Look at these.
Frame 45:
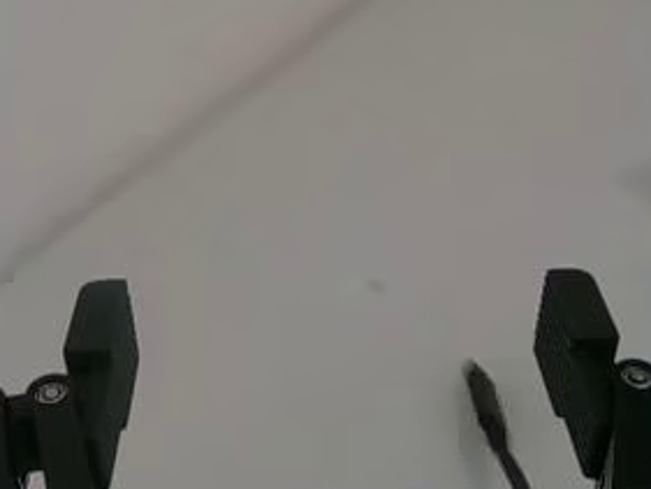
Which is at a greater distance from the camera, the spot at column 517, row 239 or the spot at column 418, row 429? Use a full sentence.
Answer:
Of the spot at column 517, row 239 and the spot at column 418, row 429, the more remote from the camera is the spot at column 517, row 239.
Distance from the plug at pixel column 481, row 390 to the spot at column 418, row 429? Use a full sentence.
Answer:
Going straight from the spot at column 418, row 429 to the plug at pixel column 481, row 390 covers 3.0 cm.
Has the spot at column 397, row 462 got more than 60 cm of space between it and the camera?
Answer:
no
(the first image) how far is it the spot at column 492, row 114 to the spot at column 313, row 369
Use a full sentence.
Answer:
The spot at column 313, row 369 lies at a distance from the spot at column 492, row 114 of about 18.4 cm.
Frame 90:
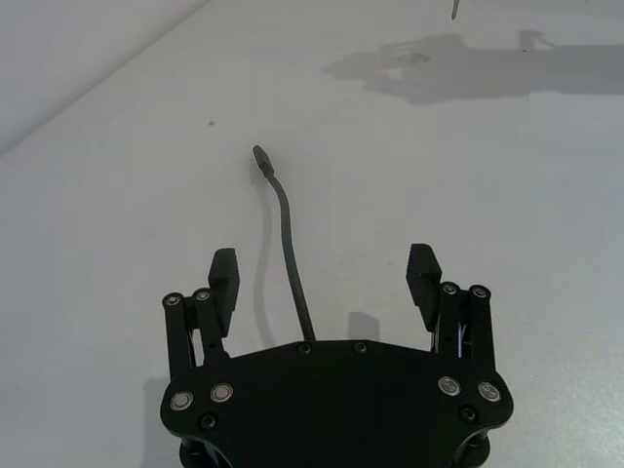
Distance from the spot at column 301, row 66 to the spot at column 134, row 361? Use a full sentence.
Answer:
Measured point to point, the spot at column 134, row 361 and the spot at column 301, row 66 are 31.7 cm apart.
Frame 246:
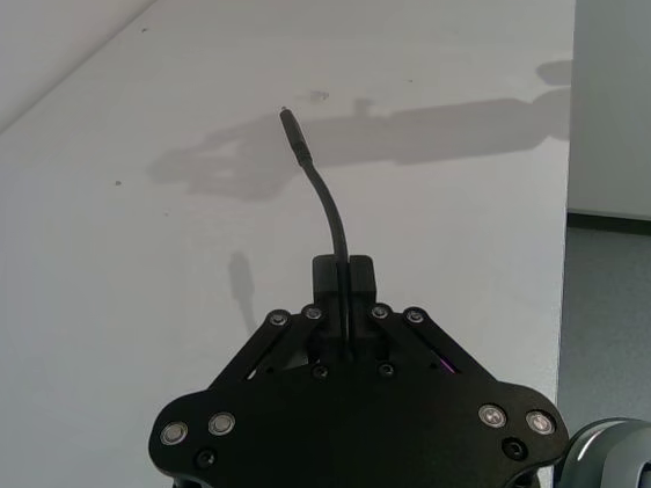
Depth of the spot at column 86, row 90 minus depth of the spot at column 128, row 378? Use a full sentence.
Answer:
The spot at column 86, row 90 is farther from the camera than the spot at column 128, row 378 by 21.5 cm.
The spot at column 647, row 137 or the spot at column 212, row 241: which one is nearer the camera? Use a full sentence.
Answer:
The spot at column 647, row 137 and the spot at column 212, row 241 differ in depth, and the closer of them is the spot at column 212, row 241.
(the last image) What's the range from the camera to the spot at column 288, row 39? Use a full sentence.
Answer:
From the lens, the spot at column 288, row 39 is about 52.6 cm away.
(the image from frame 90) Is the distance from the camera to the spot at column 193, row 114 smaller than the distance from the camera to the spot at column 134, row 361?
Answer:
no
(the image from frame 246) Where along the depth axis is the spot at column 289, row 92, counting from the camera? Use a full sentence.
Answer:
The spot at column 289, row 92 sits 46.2 cm from the camera.
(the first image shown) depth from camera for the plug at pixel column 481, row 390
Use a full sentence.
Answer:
The plug at pixel column 481, row 390 appears at a camera distance of 36.1 cm.
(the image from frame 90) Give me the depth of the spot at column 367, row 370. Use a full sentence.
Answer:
The camera sees the spot at column 367, row 370 at a depth of 11.0 cm.
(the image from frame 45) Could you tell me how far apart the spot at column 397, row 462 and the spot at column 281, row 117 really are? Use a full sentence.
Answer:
The direct distance between the spot at column 397, row 462 and the spot at column 281, row 117 works out to 27.9 cm.
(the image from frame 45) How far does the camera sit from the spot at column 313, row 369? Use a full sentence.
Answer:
From the lens, the spot at column 313, row 369 is about 39.8 cm away.
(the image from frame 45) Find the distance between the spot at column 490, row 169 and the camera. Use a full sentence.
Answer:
The depth at the spot at column 490, row 169 is 46.0 cm.
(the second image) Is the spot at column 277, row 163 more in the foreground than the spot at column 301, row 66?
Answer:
yes
